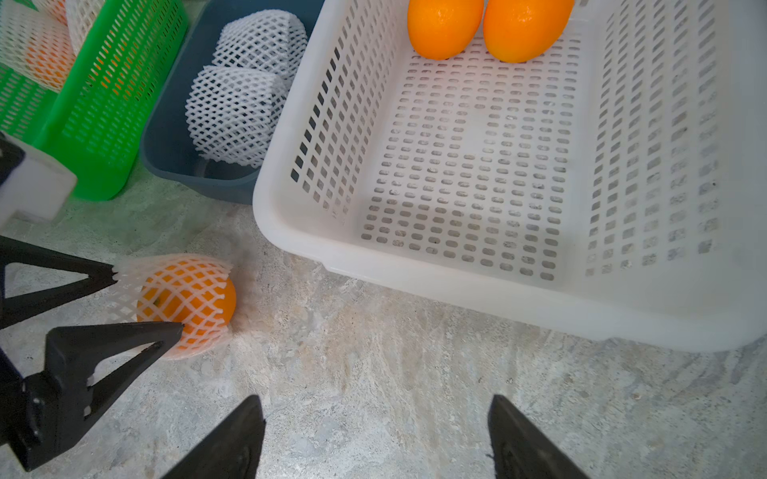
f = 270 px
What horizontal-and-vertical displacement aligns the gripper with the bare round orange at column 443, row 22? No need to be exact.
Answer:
7 cm to the right / 16 cm up
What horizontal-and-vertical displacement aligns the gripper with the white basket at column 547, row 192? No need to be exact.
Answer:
16 cm to the right / 3 cm up
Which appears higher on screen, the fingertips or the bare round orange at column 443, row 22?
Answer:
The bare round orange at column 443, row 22
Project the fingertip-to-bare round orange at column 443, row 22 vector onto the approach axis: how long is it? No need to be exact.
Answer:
Roughly 26 cm
